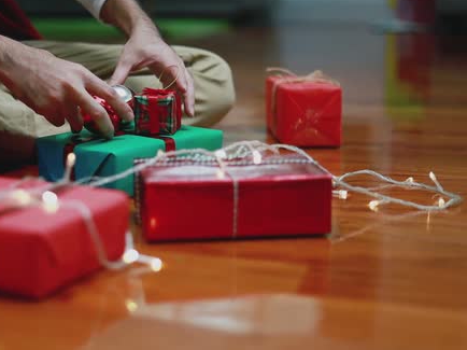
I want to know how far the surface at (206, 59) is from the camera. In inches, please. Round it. 77 in
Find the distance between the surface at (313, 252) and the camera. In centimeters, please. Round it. 135 cm
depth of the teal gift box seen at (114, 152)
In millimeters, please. 1515 mm
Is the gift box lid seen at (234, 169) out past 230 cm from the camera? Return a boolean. False
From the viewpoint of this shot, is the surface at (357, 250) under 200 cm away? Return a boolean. True
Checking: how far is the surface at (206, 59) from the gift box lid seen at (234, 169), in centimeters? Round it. 60 cm
